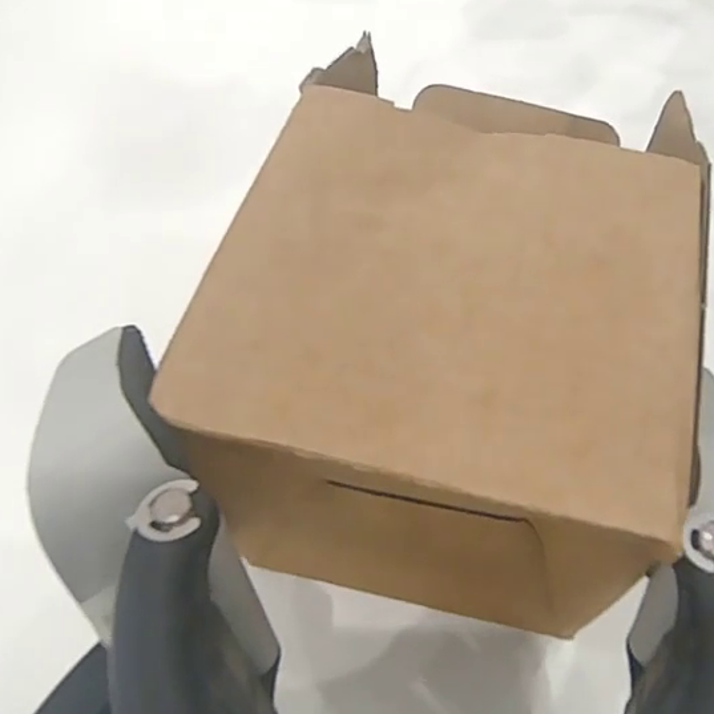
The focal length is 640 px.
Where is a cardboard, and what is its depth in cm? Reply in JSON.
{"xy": [431, 372], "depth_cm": 9.6}
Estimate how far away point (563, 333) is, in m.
0.100
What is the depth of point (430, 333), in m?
0.099
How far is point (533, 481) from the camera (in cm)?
8.7
